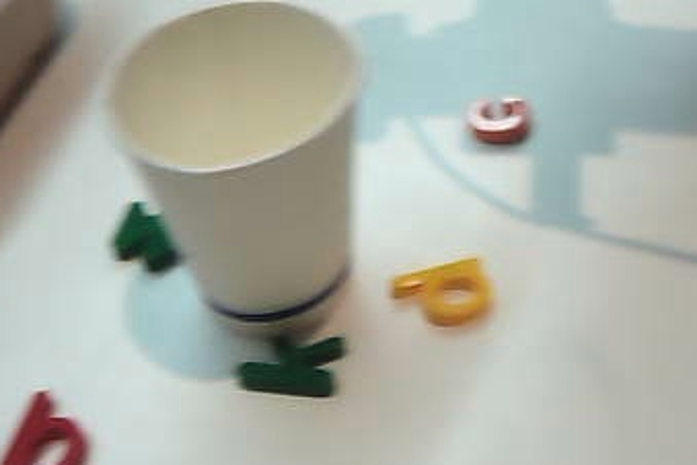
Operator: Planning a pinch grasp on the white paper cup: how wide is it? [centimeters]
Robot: 5.9 centimeters
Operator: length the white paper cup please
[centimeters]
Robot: 9.7 centimeters
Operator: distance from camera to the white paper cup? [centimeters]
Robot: 29.7 centimeters
